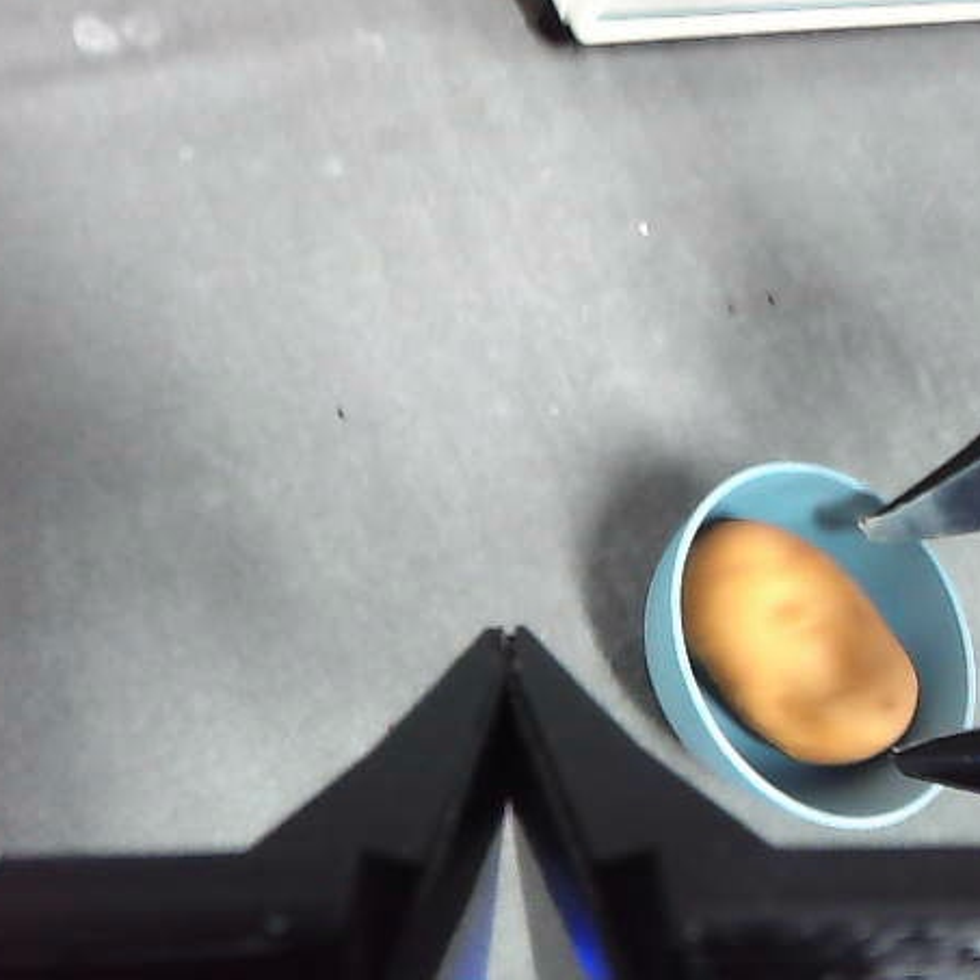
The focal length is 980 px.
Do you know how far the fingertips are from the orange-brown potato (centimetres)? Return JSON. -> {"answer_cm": 23.2}
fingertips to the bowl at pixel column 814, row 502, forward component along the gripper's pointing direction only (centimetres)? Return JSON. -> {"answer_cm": 23.1}
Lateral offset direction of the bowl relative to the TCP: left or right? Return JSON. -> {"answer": "right"}
